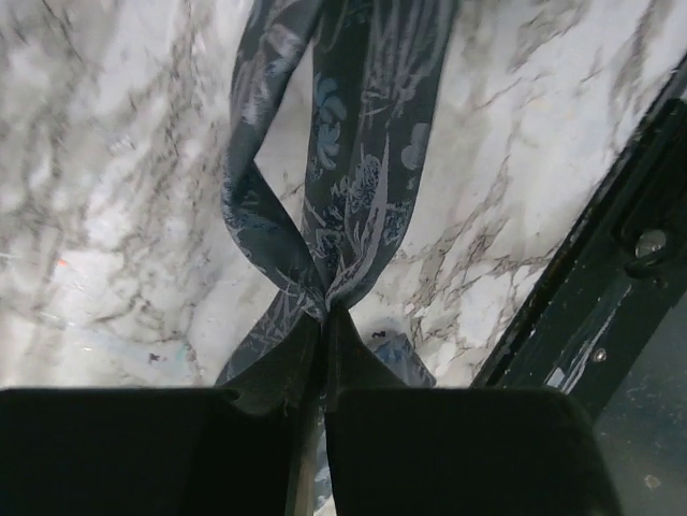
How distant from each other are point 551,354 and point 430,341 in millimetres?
116

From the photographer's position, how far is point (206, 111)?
0.695 ft

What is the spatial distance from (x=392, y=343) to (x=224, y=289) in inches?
4.57

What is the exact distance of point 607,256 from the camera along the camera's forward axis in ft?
1.078

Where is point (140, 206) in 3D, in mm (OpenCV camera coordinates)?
(-105, -29, 213)

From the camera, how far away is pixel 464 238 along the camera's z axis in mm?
282

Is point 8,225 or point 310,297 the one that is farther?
point 8,225

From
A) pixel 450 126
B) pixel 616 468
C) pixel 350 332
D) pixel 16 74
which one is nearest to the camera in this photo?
pixel 350 332

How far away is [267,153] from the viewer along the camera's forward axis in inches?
8.92

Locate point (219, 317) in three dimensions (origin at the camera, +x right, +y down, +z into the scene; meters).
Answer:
(-0.073, 0.031, 0.242)

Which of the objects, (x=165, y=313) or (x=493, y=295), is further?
(x=493, y=295)

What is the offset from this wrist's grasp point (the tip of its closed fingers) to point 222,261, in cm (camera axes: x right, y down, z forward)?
(-6.2, -2.0, 8.5)

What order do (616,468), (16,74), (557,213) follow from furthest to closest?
1. (616,468)
2. (557,213)
3. (16,74)

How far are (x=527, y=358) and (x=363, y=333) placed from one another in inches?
5.76

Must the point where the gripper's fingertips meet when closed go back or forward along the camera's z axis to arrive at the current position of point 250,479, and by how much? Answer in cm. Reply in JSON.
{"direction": "back", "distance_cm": 9.9}

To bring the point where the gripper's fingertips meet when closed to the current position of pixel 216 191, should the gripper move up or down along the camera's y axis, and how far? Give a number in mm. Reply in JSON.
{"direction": "up", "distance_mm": 57}

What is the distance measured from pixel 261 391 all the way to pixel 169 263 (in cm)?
17.0

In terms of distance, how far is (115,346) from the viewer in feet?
0.745

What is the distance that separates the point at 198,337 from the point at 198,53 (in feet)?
0.492

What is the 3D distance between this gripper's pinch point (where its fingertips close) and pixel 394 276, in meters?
0.128

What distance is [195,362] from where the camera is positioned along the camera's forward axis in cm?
24.4

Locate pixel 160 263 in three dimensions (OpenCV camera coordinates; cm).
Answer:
(-10.0, 0.0, 22.4)

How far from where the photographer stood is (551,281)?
31.8 centimetres

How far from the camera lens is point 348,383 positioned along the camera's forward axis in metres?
0.082

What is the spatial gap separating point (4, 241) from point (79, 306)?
1.77 inches

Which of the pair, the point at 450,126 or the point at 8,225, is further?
the point at 450,126

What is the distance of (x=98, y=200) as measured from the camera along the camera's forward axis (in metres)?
0.206
